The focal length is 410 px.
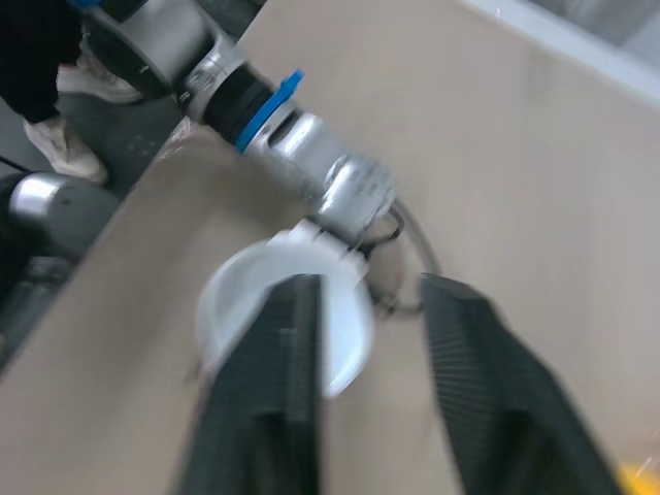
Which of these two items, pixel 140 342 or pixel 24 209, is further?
pixel 24 209

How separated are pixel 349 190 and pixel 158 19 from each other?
15.8cm

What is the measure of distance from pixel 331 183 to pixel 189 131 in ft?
0.519

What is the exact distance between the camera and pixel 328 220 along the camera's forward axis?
260 mm

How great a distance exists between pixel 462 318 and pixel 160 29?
0.261m

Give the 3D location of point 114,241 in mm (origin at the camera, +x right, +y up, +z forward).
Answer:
(-158, 7, 294)

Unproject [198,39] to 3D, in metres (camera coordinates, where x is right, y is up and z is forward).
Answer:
(-0.085, 0.136, 0.257)

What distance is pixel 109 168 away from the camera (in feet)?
3.309

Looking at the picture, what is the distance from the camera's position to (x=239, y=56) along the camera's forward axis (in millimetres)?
271

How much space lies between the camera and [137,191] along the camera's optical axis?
0.317m

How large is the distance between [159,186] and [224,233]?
2.58 inches

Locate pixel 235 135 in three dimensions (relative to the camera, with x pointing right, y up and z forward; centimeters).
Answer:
(-6.4, 7.8, 27.1)

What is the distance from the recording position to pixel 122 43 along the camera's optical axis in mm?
243

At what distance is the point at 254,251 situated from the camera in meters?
0.183

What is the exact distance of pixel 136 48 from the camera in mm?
244

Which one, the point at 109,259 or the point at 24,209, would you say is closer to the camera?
the point at 109,259

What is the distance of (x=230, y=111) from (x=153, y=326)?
15.5 centimetres

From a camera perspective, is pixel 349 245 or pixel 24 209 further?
pixel 24 209

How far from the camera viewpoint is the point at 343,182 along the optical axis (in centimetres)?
26.8

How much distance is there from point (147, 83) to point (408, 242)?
247 mm

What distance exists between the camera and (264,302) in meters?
0.080
